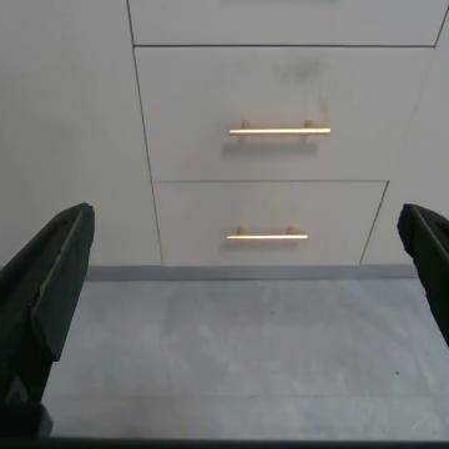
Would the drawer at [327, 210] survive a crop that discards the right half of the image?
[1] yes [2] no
2
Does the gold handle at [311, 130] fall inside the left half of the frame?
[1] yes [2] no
2
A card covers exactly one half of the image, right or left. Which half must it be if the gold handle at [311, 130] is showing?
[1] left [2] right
1
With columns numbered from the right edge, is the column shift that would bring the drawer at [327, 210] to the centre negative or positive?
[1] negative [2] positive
2
